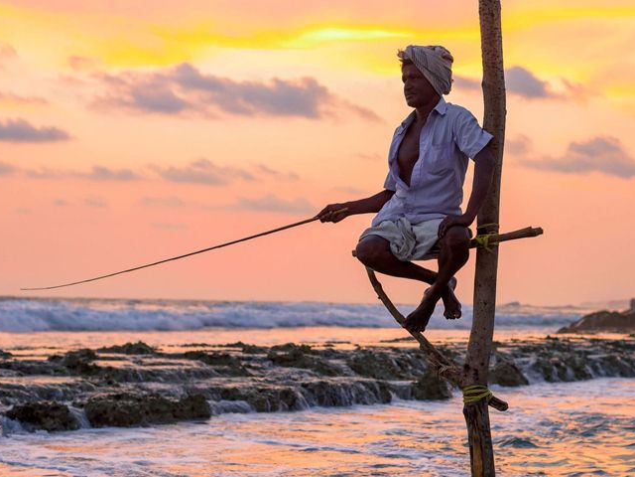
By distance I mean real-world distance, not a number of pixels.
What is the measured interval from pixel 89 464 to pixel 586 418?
355 inches

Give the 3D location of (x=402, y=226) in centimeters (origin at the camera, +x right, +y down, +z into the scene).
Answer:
(55, -8, 689)

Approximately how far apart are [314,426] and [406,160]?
30.2ft

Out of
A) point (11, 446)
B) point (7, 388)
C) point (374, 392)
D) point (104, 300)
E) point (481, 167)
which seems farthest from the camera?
point (104, 300)

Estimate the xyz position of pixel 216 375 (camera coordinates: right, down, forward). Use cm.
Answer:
(-184, 250, 1956)

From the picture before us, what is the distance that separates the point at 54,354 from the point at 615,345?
18.5 metres

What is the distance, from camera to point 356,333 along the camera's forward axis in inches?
1919

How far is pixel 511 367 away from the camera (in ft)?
78.2

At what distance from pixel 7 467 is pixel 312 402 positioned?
728cm

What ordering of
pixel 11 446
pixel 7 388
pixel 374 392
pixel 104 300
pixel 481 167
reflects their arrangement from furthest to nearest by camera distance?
pixel 104 300 > pixel 374 392 > pixel 7 388 > pixel 11 446 > pixel 481 167

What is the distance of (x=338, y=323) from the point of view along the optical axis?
61925 mm

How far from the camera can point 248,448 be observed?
13450 millimetres

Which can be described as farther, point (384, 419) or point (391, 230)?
point (384, 419)

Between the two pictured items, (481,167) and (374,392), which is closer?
(481,167)

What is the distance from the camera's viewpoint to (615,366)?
89.5ft

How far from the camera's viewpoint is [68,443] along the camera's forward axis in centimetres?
1340

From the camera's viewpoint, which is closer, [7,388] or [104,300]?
[7,388]

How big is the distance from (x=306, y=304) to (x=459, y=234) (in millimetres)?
72559

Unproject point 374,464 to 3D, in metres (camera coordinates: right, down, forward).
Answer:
(0.67, 2.64, 12.48)

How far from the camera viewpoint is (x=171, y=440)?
45.4 feet

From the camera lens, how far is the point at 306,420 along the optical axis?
16.4 meters

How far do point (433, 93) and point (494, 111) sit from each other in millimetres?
647

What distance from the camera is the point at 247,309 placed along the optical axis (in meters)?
62.8
